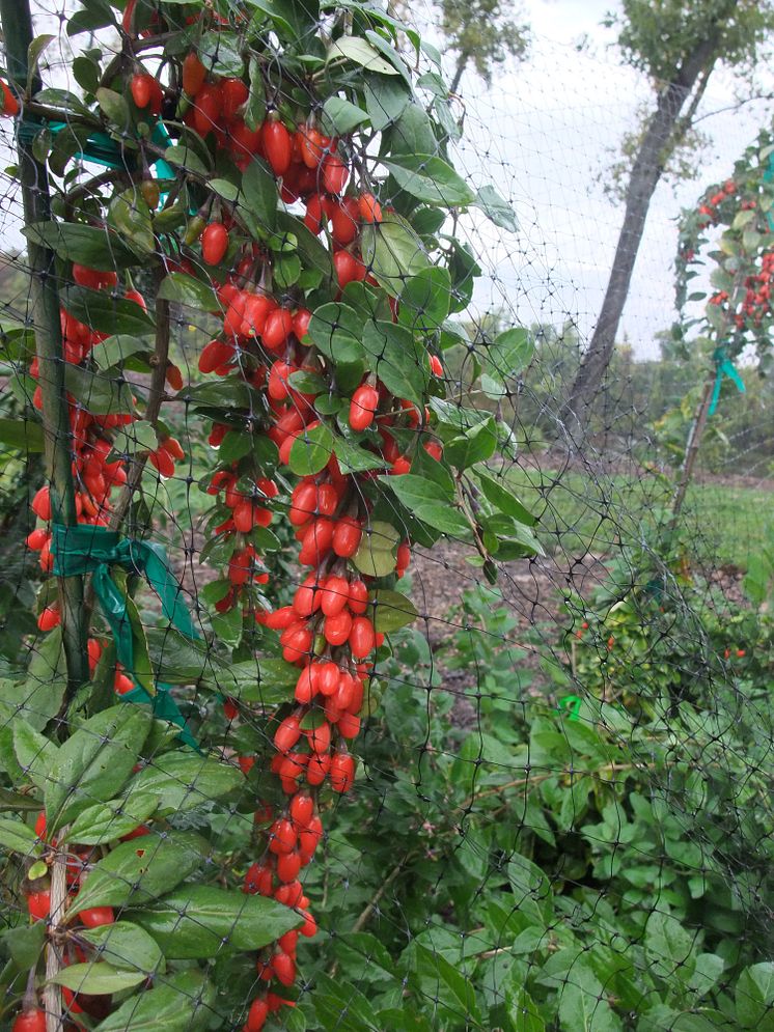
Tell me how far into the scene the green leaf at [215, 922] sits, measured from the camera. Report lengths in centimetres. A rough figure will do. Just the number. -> 48
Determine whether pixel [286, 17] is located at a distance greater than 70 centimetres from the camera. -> no
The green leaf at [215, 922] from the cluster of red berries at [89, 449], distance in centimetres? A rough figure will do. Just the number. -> 24
